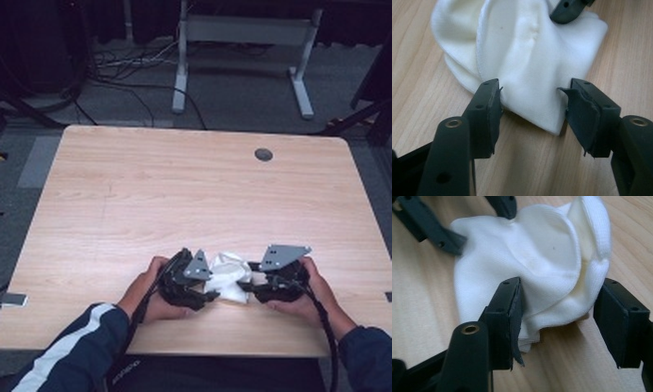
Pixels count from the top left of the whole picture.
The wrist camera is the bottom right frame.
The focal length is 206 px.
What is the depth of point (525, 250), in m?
0.104
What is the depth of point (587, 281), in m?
0.087
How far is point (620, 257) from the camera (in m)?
0.147
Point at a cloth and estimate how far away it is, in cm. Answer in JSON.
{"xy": [539, 259], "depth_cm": 9.9}
